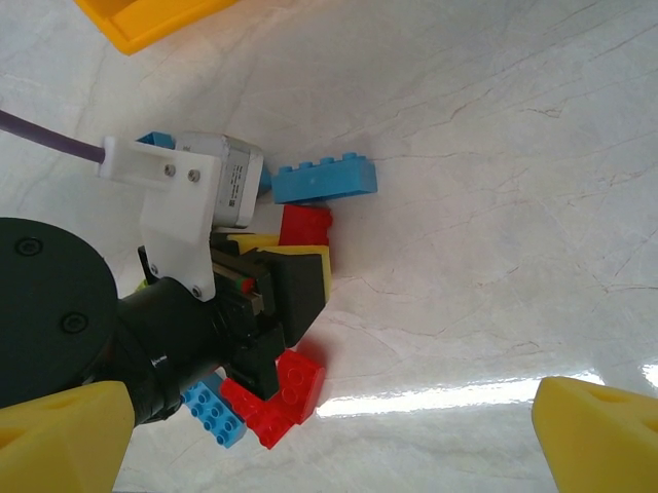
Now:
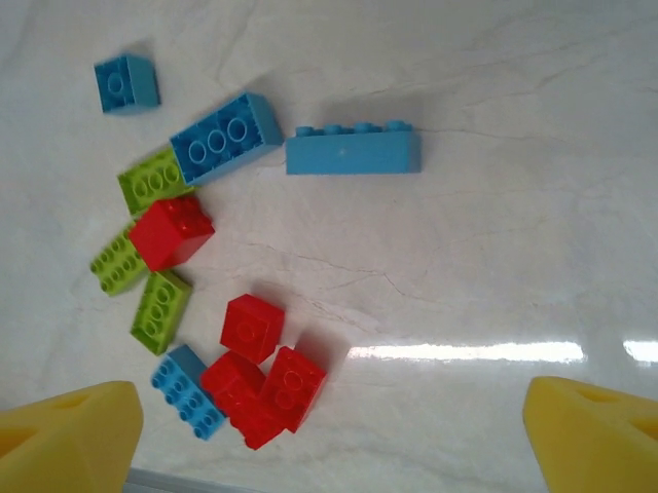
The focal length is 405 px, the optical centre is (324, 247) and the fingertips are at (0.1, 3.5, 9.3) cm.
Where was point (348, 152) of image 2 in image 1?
[317, 180]
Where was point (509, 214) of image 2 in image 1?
[448, 214]
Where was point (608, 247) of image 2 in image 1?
[524, 228]
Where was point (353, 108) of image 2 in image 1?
[322, 150]
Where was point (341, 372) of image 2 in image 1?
[337, 368]
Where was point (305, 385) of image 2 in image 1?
[306, 379]
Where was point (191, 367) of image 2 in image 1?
[212, 381]
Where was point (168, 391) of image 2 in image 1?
[193, 405]
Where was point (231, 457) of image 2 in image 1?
[252, 466]
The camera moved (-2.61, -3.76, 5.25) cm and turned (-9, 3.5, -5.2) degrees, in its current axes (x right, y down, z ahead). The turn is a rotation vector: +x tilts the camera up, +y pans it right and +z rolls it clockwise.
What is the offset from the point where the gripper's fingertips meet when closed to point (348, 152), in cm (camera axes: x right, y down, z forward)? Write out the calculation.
Match in image 1: (317, 180)
Lens distortion: small
Without the rotation = (317, 180) rotated by (9, -3.5, 5.2) degrees = (301, 111)
Shift in x = 301 - 348 = -47 px
Pixels from centre = 301 - 324 = -23 px
Depth = (focal length * move right - pixels from centre * move ahead) / shift = (405 * (-2.61) - (-23) * 5.25) / (-47) = (-1057.05 - (-120.75)) / (-47) = -936.3 / (-47) = 19.9 cm
Right of the camera = (x - centre x) * depth / focal length = (348 - 324) * 19.9 / 405 = 1.2 cm
Down from the camera = (y - centre y) * depth / focal length = (152 - 247) * 19.9 / 405 = -4.7 cm
Offset = (right, down, depth) - fingertips = (1.2, -4.7, 19.9) - (0.1, 3.5, 9.3) = (1.1, -8.2, 10.6) cm
Between the fingers? no
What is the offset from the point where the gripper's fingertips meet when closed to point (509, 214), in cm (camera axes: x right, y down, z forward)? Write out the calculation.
Match in image 1: (448, 214)
Lens distortion: small
Without the rotation = (448, 214) rotated by (9, -3.5, 5.2) degrees = (429, 160)
Shift in x = 429 - 509 = -80 px
Pixels from centre = 429 - 324 = 105 px
Depth = (focal length * move right - pixels from centre * move ahead) / shift = (405 * (-2.61) - 105 * 5.25) / (-80) = (-1057.05 - 551.25) / (-80) = -1608.3 / (-80) = 20.1 cm
Right of the camera = (x - centre x) * depth / focal length = (509 - 324) * 20.1 / 405 = 9.2 cm
Down from the camera = (y - centre y) * depth / focal length = (214 - 247) * 20.1 / 405 = -1.6 cm
Offset = (right, down, depth) - fingertips = (9.2, -1.6, 20.1) - (0.1, 3.5, 9.3) = (9.1, -5.1, 10.8) cm
Between the fingers? no
